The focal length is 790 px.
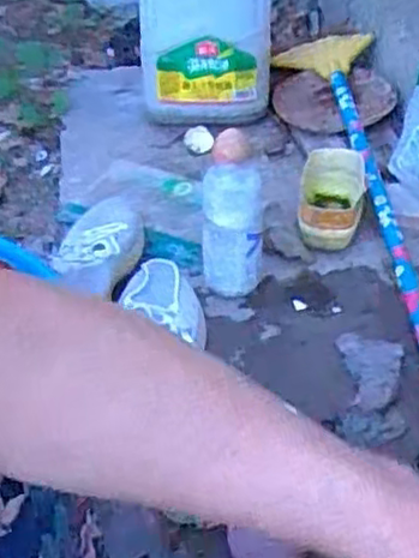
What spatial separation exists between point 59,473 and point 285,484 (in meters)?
0.08

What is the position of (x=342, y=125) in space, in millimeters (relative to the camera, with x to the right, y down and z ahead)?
(191, -219, 1119)

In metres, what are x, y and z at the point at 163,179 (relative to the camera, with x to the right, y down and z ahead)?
(-0.065, -0.141, 1.115)

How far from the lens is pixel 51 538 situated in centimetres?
37.1

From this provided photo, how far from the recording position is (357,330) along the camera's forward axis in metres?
0.88

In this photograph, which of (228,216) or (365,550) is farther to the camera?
(228,216)

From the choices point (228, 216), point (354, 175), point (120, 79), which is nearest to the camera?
point (228, 216)

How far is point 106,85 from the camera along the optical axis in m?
1.36

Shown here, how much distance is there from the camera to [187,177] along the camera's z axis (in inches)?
43.73

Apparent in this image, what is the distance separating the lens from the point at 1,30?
158.1 centimetres

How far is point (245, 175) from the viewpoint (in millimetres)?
832

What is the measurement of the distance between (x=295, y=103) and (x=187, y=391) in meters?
0.97

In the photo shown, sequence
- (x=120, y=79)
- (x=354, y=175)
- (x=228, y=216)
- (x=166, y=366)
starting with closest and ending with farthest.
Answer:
(x=166, y=366) < (x=228, y=216) < (x=354, y=175) < (x=120, y=79)

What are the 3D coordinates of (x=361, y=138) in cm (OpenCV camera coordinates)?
(21.3, -19.6, 109.6)

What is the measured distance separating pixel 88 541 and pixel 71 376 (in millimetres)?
198

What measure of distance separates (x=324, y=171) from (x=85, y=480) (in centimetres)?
81.0

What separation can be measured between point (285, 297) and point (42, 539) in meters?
0.59

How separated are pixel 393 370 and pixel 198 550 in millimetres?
279

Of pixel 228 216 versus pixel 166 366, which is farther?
pixel 228 216

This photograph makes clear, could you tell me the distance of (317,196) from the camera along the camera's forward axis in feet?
3.50

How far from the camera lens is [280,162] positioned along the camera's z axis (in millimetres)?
1174

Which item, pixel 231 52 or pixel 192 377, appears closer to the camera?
pixel 192 377

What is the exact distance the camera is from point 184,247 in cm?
97.6
